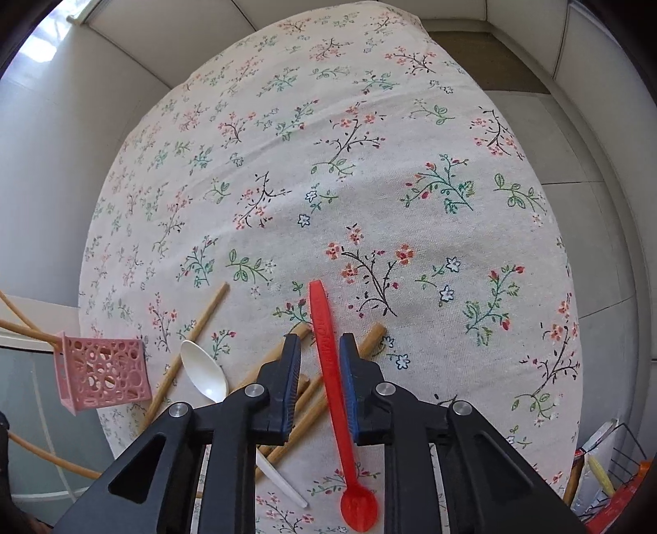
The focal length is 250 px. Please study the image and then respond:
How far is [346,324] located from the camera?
15.3 cm

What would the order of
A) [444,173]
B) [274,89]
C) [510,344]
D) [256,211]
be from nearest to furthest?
[510,344]
[444,173]
[256,211]
[274,89]

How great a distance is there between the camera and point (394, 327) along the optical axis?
0.469 feet

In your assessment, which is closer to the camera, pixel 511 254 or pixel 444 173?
pixel 511 254

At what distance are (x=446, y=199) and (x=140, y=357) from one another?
1.041 ft

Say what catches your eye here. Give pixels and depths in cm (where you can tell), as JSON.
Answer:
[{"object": "pink basket", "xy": [103, 374]}, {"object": "tiled floor", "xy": [547, 140]}, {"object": "white spoon", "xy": [203, 370], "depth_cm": 17.5}, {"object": "red spoon", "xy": [322, 312], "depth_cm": 15.2}]

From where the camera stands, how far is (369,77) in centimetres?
18.1

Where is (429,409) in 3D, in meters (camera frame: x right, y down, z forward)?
(0.036, 0.044, 0.070)

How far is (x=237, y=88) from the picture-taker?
24.4cm

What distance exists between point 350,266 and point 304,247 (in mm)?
35

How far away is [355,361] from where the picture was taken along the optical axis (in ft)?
0.318

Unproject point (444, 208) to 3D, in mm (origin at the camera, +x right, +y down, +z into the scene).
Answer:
(78, -43, 141)

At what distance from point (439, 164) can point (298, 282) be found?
0.416 ft

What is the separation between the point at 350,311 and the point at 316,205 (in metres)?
0.077

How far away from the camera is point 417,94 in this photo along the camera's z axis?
16.0cm

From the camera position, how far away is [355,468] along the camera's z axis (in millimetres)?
134

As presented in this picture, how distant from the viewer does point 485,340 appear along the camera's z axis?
12.2 cm

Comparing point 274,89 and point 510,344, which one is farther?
point 274,89
